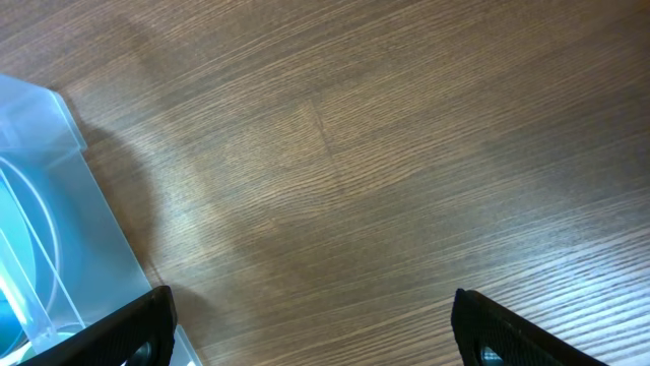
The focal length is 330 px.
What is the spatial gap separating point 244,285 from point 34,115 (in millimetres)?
245

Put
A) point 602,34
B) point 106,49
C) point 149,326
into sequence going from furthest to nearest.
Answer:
point 106,49 → point 602,34 → point 149,326

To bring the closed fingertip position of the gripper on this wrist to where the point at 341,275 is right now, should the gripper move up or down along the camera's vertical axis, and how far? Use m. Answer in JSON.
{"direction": "down", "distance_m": 0.054}

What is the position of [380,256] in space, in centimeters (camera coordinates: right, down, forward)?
(5.5, 7.0, 31.0)

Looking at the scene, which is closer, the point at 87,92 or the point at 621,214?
the point at 621,214

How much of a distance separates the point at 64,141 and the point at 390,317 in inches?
14.02

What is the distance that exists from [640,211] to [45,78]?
0.574 meters

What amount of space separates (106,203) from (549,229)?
42.5cm

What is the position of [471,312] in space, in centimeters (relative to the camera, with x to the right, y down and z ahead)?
(3.9, 3.4, 8.5)

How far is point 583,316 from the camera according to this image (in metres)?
0.295

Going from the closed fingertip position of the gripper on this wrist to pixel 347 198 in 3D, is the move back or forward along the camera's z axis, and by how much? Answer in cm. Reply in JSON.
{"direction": "forward", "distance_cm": 21.4}

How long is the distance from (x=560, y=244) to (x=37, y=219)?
0.442 metres

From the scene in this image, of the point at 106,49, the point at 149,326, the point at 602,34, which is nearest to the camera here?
the point at 149,326

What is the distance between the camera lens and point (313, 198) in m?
0.312

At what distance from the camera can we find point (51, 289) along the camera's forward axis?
243 mm

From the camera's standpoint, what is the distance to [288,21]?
30.2cm

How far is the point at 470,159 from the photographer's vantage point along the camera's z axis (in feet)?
0.967

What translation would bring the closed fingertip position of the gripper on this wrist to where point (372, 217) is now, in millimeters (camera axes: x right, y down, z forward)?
(47, -2, 213)

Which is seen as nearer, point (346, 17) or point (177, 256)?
point (346, 17)

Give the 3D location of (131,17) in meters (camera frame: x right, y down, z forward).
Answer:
(-0.185, -0.159, 0.317)

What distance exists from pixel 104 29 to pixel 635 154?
0.501 metres

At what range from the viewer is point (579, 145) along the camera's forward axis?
0.934 feet

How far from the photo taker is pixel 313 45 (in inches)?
11.88

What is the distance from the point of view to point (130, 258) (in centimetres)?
32.8

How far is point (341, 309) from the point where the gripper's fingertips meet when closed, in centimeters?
24.0

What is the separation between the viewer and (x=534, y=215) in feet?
0.961
